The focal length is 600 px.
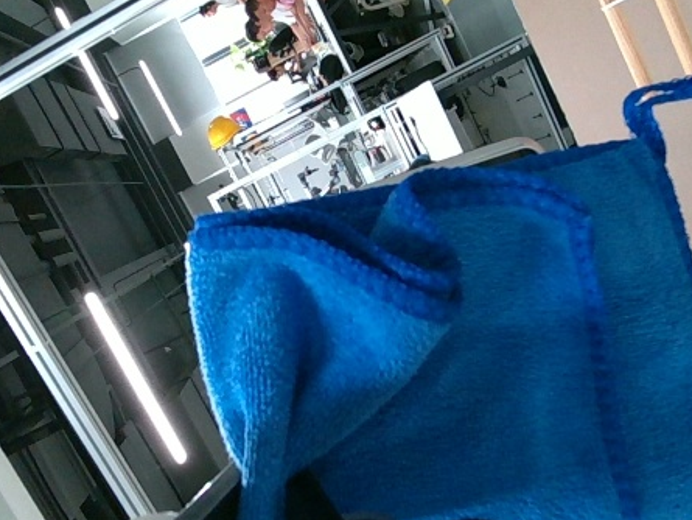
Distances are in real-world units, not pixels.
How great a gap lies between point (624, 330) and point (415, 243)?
2.44 inches

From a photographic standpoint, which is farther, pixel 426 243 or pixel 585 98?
pixel 585 98

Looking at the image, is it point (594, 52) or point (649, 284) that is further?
point (594, 52)

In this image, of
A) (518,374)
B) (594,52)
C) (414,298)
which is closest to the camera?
(414,298)

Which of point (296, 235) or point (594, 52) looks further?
point (594, 52)

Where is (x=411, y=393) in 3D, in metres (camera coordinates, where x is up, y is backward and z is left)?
(-0.032, -0.146, -0.016)

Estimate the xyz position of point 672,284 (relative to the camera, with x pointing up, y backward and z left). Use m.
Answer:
(-0.006, -0.157, -0.083)

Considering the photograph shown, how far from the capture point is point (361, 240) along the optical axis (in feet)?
0.432

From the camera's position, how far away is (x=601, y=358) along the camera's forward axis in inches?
6.00

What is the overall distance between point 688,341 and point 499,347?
49 mm

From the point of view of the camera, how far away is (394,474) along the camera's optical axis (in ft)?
0.474

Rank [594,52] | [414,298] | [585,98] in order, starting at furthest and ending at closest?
[585,98]
[594,52]
[414,298]

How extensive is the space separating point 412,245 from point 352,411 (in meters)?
0.040

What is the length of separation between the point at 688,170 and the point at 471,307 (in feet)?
2.847

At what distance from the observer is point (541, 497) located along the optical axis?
0.149 meters

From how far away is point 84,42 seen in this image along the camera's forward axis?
1097 mm

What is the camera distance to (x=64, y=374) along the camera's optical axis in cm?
119.2

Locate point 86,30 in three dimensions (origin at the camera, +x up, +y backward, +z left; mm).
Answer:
(424, -1083, 480)

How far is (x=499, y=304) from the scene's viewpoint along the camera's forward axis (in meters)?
0.150

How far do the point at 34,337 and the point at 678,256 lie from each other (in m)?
1.227

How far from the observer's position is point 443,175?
0.480ft

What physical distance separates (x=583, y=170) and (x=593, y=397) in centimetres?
5.8

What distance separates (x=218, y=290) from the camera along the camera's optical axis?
0.133 metres
